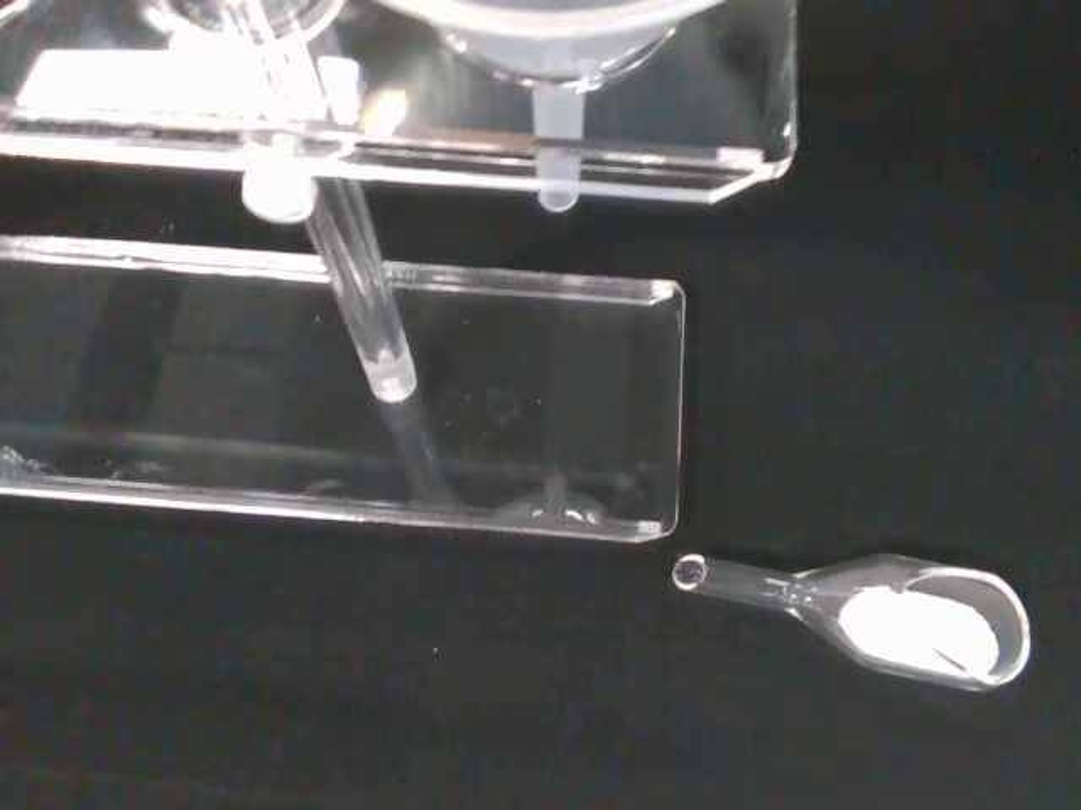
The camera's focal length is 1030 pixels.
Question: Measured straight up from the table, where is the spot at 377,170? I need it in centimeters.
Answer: Its height is 17.6 centimetres.

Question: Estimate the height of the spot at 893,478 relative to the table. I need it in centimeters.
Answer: Its height is 0.0 centimetres.

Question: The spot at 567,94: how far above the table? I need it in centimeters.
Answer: It's 18.6 centimetres up.

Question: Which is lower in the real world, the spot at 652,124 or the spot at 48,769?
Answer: It's the spot at 48,769.

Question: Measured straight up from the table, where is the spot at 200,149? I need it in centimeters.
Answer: Its height is 17.9 centimetres.

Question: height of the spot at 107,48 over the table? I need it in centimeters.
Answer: It's 18.3 centimetres up.

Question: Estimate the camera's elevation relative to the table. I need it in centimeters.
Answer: The camera is at 32.8 centimetres.

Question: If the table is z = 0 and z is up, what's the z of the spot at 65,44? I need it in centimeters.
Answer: Its height is 18.3 centimetres.

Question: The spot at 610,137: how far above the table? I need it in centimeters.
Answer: Its height is 18.5 centimetres.

